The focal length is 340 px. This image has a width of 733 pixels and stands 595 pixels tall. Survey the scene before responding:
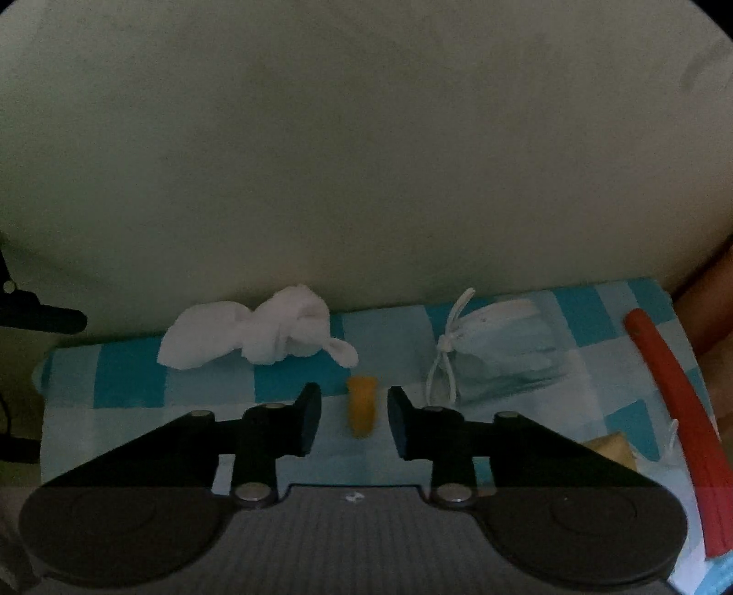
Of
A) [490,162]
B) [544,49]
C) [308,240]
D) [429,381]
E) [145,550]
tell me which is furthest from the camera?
[429,381]

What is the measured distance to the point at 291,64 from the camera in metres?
0.082

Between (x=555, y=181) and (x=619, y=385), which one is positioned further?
(x=619, y=385)

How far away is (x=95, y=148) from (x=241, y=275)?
98mm

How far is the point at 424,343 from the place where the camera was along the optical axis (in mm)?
203

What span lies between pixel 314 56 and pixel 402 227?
0.092m

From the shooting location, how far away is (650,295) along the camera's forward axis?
9.70 inches

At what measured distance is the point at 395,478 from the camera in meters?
0.161

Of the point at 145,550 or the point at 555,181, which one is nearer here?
the point at 145,550

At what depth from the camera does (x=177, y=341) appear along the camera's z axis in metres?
0.165

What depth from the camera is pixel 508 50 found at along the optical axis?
8.3 centimetres

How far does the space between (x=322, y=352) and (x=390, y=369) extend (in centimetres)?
4.0

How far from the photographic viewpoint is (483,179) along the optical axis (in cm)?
13.8

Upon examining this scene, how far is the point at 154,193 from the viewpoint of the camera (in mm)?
111

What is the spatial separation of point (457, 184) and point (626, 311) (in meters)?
0.221

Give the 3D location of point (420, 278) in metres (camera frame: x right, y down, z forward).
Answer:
(0.037, -0.021, 0.199)

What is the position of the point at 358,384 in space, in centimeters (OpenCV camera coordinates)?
(0.0, 3.6, 17.4)

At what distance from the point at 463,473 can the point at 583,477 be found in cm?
2.9

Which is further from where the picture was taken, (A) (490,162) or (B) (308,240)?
(B) (308,240)

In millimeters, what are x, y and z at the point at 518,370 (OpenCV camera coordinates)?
(86, 30, 167)

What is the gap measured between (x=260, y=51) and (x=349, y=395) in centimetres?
15.6

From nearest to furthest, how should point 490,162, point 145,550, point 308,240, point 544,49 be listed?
point 145,550, point 544,49, point 490,162, point 308,240

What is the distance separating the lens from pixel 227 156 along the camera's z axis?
10.7cm
